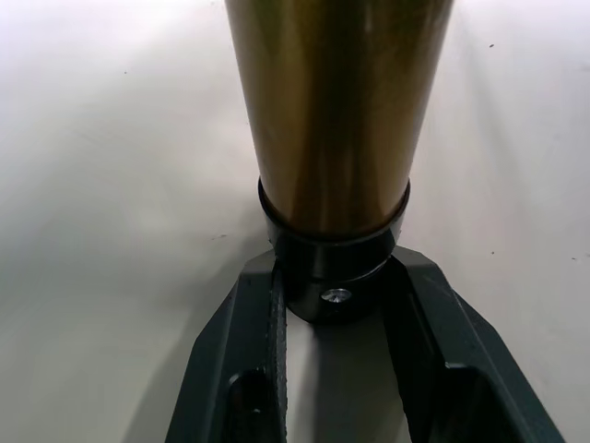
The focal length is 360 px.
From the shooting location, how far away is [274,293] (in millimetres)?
72

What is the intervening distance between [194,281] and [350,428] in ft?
0.18

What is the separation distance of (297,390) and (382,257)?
0.128ft

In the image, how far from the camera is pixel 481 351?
0.06 m

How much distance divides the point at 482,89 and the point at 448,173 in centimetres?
5.6

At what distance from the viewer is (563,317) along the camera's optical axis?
0.304 feet

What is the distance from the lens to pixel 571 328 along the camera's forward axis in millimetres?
91

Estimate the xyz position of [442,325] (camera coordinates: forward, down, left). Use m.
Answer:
(0.063, 0.018, -0.026)

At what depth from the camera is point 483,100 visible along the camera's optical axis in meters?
0.15

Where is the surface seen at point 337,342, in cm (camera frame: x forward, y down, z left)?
(9.2, 3.1, -1.1)

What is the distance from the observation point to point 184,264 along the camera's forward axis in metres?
0.11

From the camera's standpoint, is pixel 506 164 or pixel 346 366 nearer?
pixel 346 366

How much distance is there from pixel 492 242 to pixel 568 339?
0.102 ft

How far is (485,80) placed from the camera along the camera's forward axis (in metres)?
0.16

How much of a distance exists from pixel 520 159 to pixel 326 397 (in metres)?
0.11

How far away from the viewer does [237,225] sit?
0.12m

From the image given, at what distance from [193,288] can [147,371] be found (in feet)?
0.08

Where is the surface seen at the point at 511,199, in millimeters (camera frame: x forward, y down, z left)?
(117, -7, -71)

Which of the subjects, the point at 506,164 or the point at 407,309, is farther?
the point at 506,164

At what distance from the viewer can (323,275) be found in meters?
0.07

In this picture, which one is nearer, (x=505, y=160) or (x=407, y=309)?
(x=407, y=309)
